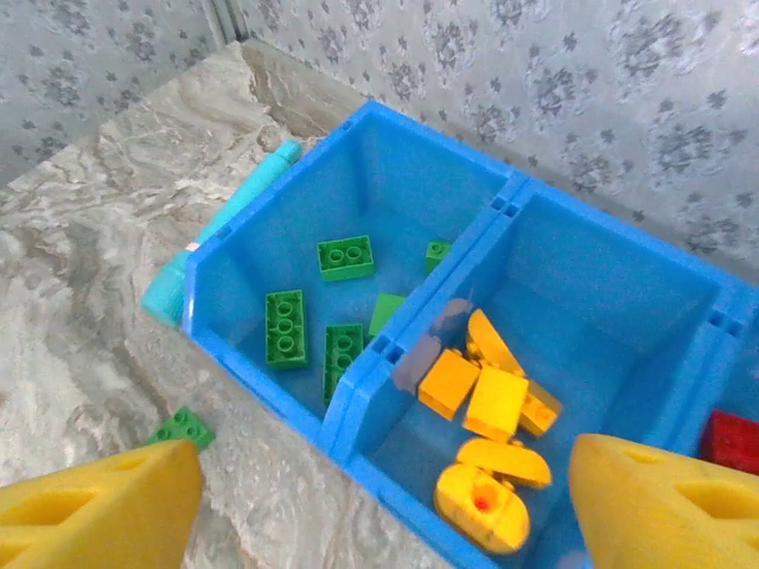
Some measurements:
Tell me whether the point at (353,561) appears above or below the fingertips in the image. Below
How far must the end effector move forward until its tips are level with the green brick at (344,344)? Around 0.256m
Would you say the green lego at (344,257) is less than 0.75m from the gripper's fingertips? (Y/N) Y
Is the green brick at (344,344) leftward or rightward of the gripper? Left
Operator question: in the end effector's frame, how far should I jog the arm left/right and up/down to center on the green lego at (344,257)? Left by 0.033m; down by 0.086m
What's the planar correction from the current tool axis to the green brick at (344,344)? Left by 0.030m; down by 0.135m
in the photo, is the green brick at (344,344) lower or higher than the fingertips Higher
